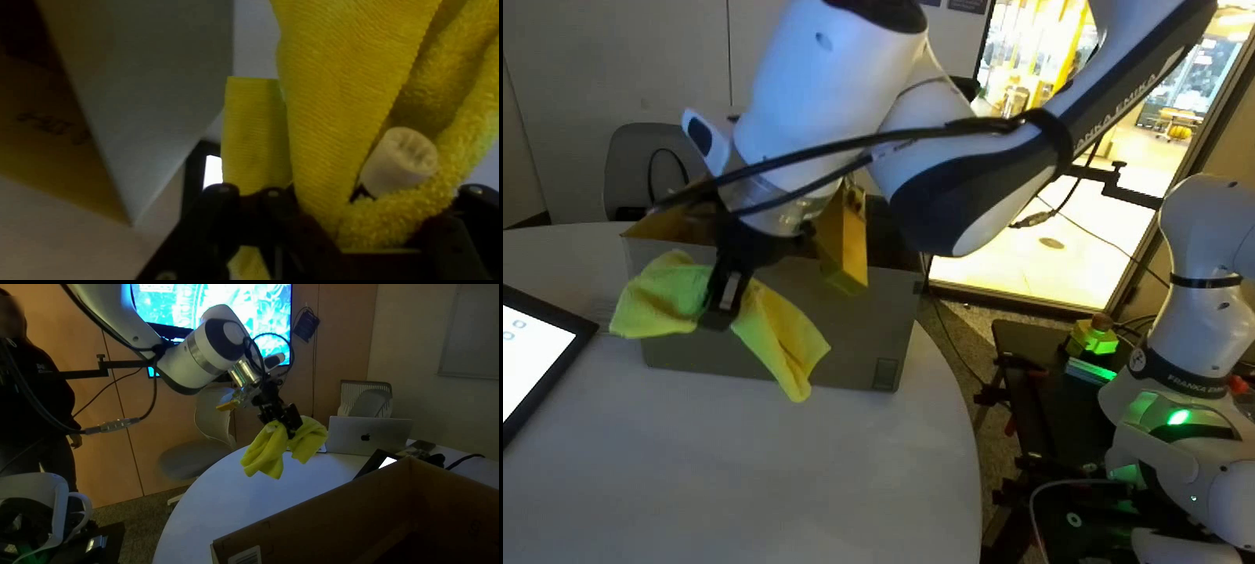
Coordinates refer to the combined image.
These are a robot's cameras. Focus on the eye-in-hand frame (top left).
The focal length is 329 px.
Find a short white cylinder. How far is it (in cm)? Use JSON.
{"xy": [399, 160], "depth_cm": 11.3}
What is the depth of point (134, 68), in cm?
24.9
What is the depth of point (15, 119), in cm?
43.6
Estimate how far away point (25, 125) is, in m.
0.43
